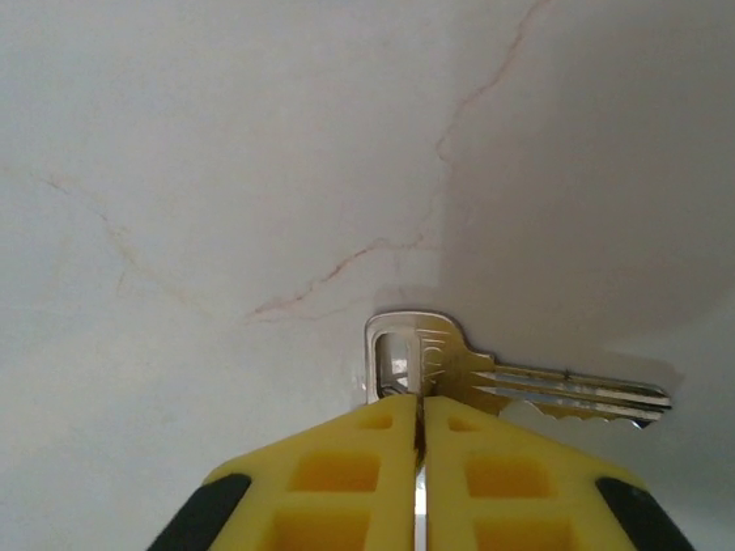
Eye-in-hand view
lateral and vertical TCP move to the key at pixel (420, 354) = left 0.00 m; up 0.01 m
